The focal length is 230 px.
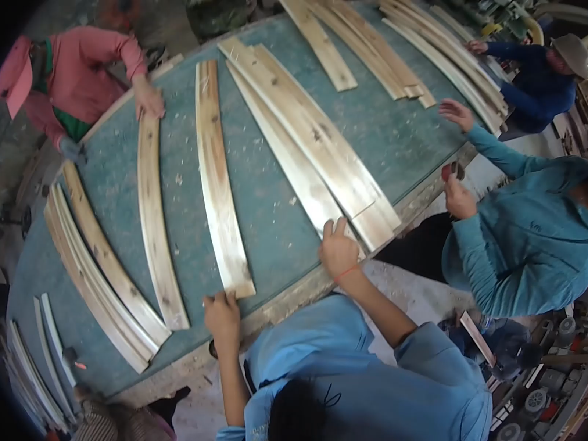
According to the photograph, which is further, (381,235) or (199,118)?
(199,118)

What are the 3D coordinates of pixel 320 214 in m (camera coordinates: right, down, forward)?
(0.060, -0.014, 0.511)

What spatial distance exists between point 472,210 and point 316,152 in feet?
1.311

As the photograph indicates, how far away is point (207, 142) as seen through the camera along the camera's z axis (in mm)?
544

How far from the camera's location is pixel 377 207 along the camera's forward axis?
0.512 metres

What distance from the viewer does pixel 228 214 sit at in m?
0.521

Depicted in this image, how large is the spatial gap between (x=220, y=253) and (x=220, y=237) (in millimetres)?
37

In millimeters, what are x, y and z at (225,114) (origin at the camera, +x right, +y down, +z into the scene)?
(-201, -301, 580)

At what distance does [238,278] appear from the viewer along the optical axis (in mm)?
502

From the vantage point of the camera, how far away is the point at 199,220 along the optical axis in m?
0.550

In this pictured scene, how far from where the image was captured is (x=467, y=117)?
0.447 metres

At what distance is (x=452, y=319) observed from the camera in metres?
1.381

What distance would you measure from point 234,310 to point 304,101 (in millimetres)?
530

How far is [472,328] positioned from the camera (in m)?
0.996

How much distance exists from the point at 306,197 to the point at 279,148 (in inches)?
5.57

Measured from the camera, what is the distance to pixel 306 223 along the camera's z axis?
547mm

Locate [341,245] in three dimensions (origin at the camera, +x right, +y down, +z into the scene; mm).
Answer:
(90, 48, 425)

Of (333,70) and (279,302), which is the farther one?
(333,70)

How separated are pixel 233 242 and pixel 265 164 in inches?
8.40

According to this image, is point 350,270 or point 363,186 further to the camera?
point 363,186

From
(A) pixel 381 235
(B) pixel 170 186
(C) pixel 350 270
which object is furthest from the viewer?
(B) pixel 170 186

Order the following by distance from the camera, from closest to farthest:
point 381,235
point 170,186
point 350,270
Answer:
point 350,270 → point 381,235 → point 170,186

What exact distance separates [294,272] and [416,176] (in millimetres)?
425
